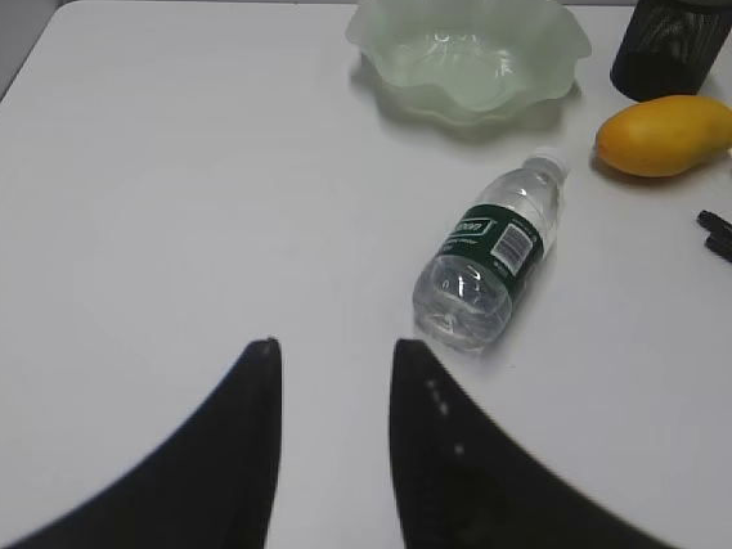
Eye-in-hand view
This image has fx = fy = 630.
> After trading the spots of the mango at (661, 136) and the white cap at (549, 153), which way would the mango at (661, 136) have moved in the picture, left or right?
left
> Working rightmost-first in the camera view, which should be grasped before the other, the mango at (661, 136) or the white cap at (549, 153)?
the mango
